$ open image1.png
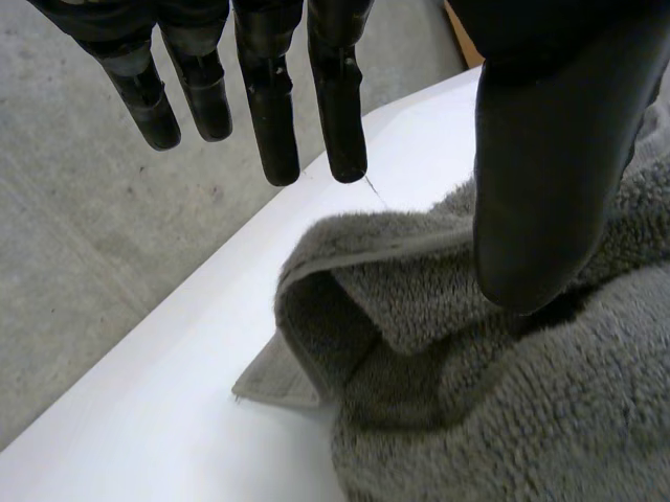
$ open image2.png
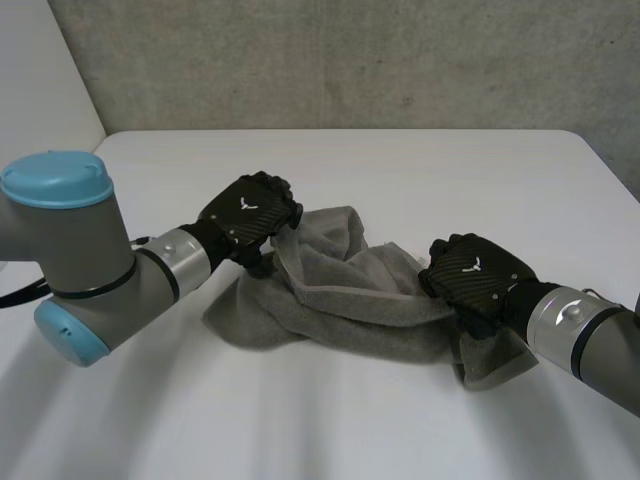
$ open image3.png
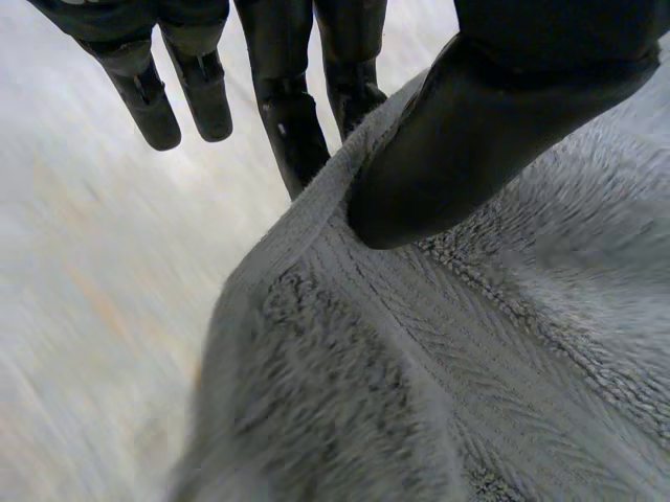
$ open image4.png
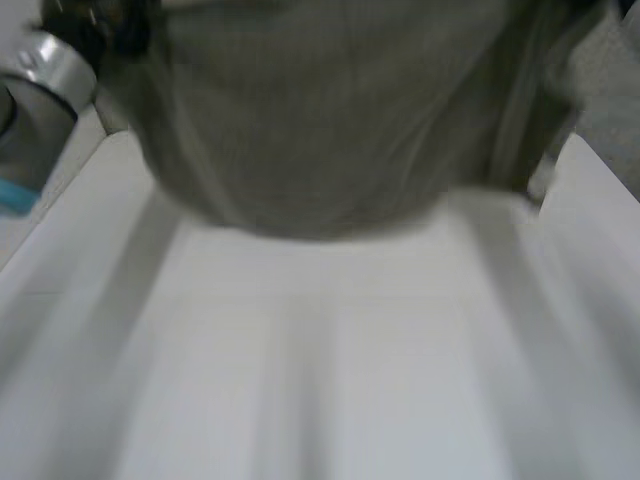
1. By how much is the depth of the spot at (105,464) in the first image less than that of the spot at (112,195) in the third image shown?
8.6 inches.
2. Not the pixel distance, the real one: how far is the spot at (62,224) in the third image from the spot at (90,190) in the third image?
2.3 inches.
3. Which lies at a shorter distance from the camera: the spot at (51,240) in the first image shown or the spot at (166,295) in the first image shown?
The spot at (51,240) in the first image shown.
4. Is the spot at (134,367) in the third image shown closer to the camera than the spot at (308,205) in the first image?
Yes.
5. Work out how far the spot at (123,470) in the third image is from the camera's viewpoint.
18.5 inches.
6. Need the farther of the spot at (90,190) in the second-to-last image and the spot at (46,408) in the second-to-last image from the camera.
The spot at (90,190) in the second-to-last image.
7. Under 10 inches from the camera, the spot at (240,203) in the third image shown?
No.
